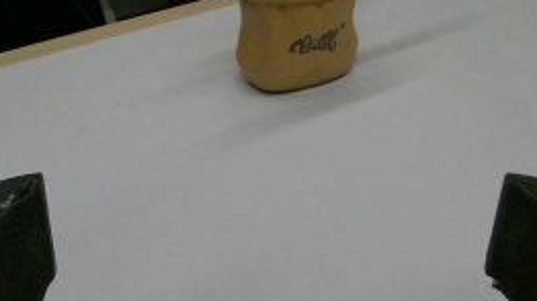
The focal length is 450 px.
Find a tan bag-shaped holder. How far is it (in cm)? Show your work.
Pixel: (298, 33)
Opposite edges: (243, 15), (352, 18)
Size in the image = √((352 − 243)² + (18 − 15)²) = 109 px
Physical size ≈ 6.9 cm
Distance = focal length × physical size ÷ size in the image = 450 × 6.9 ÷ 109 = 28.5 cm
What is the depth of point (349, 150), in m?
0.24
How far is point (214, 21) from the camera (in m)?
0.41
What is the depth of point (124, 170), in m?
0.25
